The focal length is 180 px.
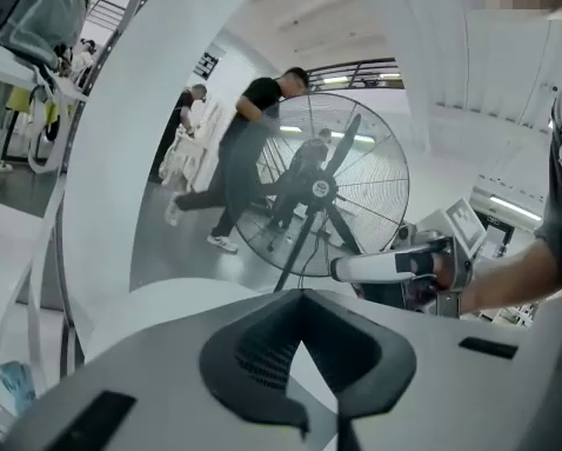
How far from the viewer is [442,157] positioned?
2323 millimetres

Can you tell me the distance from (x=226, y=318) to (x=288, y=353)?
52 millimetres

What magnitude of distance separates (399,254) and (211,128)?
3090 millimetres

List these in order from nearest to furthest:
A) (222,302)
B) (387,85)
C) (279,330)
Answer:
(279,330)
(222,302)
(387,85)

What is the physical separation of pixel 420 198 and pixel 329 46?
3.736m

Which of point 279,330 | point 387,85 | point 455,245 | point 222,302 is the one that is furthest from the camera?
point 387,85

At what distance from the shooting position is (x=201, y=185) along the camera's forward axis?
245.9 cm

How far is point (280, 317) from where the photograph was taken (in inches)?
3.68

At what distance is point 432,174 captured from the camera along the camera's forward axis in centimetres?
246.4

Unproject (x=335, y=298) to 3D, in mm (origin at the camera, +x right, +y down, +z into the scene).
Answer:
(31, 43, 98)

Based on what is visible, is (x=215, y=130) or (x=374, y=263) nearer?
(x=374, y=263)

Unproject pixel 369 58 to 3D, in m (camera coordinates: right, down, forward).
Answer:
(1.701, -3.241, 2.314)

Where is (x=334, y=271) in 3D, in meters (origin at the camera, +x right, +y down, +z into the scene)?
(0.053, 0.047, 0.174)

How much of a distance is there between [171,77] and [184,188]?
8.768 ft

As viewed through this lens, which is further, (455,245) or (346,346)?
(455,245)

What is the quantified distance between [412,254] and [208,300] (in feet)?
1.494

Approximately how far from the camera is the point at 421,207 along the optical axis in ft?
8.490

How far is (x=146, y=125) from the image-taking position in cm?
35.5

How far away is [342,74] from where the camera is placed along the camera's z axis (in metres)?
2.750

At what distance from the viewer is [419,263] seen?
0.150m

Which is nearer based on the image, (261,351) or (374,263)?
(261,351)

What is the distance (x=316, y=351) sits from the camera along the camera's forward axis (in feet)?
0.312

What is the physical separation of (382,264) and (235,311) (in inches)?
5.47
